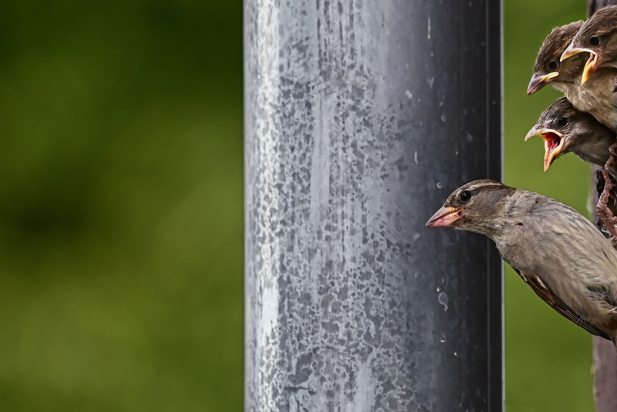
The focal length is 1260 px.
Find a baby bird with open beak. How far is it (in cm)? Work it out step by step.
Position in the image: (599, 65)
Endpoints: (598, 120), (604, 7)
Size in the image = √((604 − 598)² + (120 − 7)²) = 113 px
True size ≈ 4.0 cm
Distance from the camera = focal length × true size / size in the image = 1260 × 4.0 / 113 = 44.6 cm
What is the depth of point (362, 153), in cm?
42.4
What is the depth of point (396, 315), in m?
0.42
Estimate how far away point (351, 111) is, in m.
0.42
